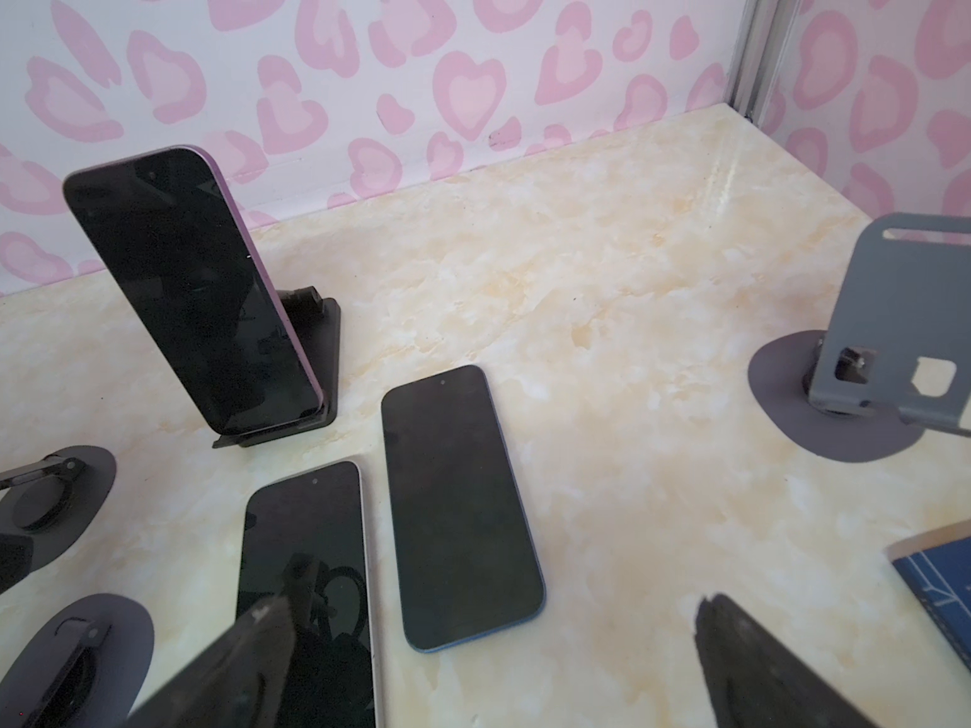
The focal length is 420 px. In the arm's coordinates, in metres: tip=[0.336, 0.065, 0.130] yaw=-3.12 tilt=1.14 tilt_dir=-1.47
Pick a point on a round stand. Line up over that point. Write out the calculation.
Round stand: at (848, 439)
Going straight down, the gripper lands at: (532, 677)
Offset right in the picture ≈ 0.179 m
Offset up in the picture ≈ 0.097 m
Picture right, in the arm's axes = (cos(yaw), sin(yaw)) = (cos(-3.12), sin(-3.12)) = (-1.000, -0.022)
Picture up, in the arm's axes = (-sin(yaw), cos(yaw)) = (0.022, -1.000)
Move = offset right × picture right + offset up × picture up = 0.179 × (-1.000, -0.022) + 0.097 × (0.022, -1.000) = (-0.177, -0.101) m
Target = tip + move = (0.336, 0.065) + (-0.177, -0.101) = (0.159, -0.036) m
Length of the move = √((-0.177)² + (-0.101)²) = 0.204 m
Lined up already (within 0.02 m)? 0.204 ≥ 0.02, so no
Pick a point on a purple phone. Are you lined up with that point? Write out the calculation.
Purple phone: at (155, 208)
Going straight down, the gripper lands at: (532, 677)
Offset right in the picture ≈ -0.158 m
Offset up in the picture ≈ 0.170 m
Picture right, in the arm's axes = (cos(yaw), sin(yaw)) = (cos(-3.12), sin(-3.12)) = (-1.000, -0.022)
Picture up, in the arm's axes = (-sin(yaw), cos(yaw)) = (0.022, -1.000)
Move = offset right × picture right + offset up × picture up = -0.158 × (-1.000, -0.022) + 0.170 × (0.022, -1.000) = (0.162, -0.167) m
Target = tip + move = (0.336, 0.065) + (0.162, -0.167) = (0.498, -0.102) m
Length of the move = √(0.162² + (-0.167)²) = 0.233 m
Lined up (within 0.02 m)? 0.233 ≥ 0.02, so no
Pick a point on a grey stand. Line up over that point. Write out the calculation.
Grey stand: at (928, 295)
Going straight down, the gripper lands at: (532, 677)
Offset right in the picture ≈ 0.185 m
Offset up in the picture ≈ 0.117 m
Picture right, in the arm's axes = (cos(yaw), sin(yaw)) = (cos(-3.12), sin(-3.12)) = (-1.000, -0.022)
Picture up, in the arm's axes = (-sin(yaw), cos(yaw)) = (0.022, -1.000)
Move = offset right × picture right + offset up × picture up = 0.185 × (-1.000, -0.022) + 0.117 × (0.022, -1.000) = (-0.182, -0.121) m
Target = tip + move = (0.336, 0.065) + (-0.182, -0.121) = (0.154, -0.056) m
Length of the move = √((-0.182)² + (-0.121)²) = 0.219 m
Lined up already (within 0.02 m)? 0.219 ≥ 0.02, so no
